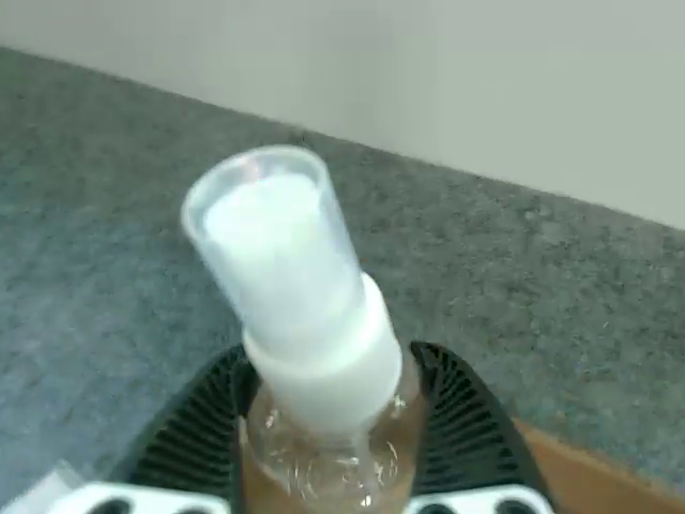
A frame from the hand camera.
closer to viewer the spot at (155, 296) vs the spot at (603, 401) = spot at (603, 401)
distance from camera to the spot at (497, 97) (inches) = 9.3
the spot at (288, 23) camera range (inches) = 9.9
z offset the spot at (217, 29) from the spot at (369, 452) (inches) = 6.6
